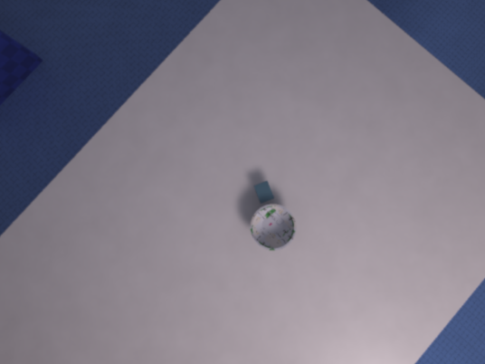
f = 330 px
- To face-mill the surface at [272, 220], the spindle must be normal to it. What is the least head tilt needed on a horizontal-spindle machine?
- About 88°.
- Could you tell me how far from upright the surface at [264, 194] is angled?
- About 90°.
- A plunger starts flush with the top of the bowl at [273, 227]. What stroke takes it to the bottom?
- About 3cm.
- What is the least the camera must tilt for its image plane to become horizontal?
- About 2°.
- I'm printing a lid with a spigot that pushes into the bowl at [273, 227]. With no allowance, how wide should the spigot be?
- About 10cm.
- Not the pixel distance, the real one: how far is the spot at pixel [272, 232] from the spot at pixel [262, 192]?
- About 11cm.
